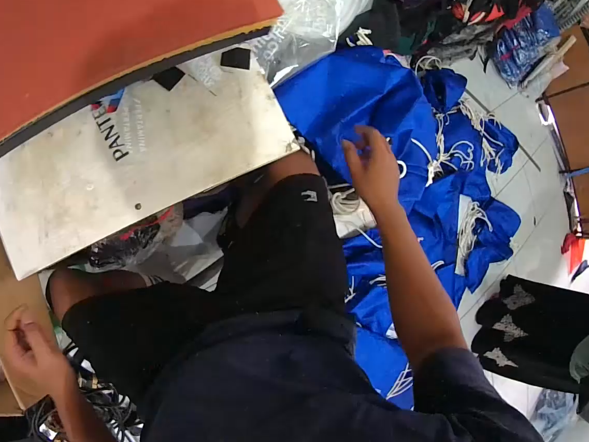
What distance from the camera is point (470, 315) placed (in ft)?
4.643

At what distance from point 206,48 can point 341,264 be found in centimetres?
40.3

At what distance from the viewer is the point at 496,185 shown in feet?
5.017

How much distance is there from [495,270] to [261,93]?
5.349 ft

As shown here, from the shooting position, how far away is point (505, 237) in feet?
4.968

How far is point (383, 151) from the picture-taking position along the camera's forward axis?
0.481 metres

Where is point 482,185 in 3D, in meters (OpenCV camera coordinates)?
(0.966, -0.169, 1.421)

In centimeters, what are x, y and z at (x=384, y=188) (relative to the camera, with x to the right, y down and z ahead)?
(13.3, -4.7, 45.9)

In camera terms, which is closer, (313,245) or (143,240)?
(313,245)

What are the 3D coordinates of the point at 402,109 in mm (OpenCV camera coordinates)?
(240, -240, 643)

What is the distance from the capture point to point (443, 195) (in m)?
1.165

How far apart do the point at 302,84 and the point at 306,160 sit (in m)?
0.162

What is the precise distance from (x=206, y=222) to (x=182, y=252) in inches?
5.52

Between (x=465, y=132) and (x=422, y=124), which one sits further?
(x=465, y=132)

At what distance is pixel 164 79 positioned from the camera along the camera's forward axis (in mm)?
394

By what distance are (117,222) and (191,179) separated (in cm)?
11.7

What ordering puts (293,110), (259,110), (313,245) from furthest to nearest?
(293,110)
(313,245)
(259,110)

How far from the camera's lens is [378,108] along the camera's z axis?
0.640 meters

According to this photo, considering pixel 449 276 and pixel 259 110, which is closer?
pixel 259 110

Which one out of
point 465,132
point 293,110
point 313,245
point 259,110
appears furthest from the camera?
point 465,132

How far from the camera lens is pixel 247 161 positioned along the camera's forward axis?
437 millimetres

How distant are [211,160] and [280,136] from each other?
0.107 metres

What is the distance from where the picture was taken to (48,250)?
33.8 centimetres
